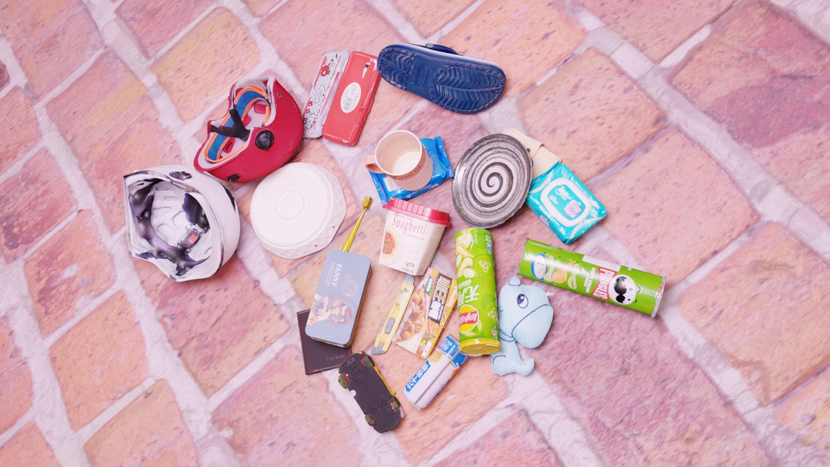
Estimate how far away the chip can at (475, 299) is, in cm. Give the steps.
Edge pixels: (474, 227), (480, 355)
Real size across the view ≈ 22.2 cm
Apparent size = √((480 - 474)² + (355 - 227)²) = 128 px
Focal length ≈ 600 px
Distance = focal length · real size / apparent size = 600 · 22.2 / 128 = 104.1 cm
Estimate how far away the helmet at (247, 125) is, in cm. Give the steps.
Edge pixels: (206, 129), (303, 129)
Real size across the view ≈ 19.5 cm
Apparent size = 303 - 206 = 97 px
Distance = focal length · real size / apparent size = 600 · 19.5 / 97 = 120.6 cm
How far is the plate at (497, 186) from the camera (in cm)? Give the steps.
Edge pixels: (493, 134), (493, 227)
Real size across the view ≈ 17.2 cm
Apparent size = 227 - 134 = 93 px
Distance = focal length · real size / apparent size = 600 · 17.2 / 93 = 111.0 cm
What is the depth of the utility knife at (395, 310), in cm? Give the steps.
Edge pixels: (413, 277), (376, 355)
Real size across the view ≈ 16.2 cm
Apparent size = √((413 - 376)² + (355 - 277)²) = 86 px
Distance = focal length · real size / apparent size = 600 · 16.2 / 86 = 113.0 cm
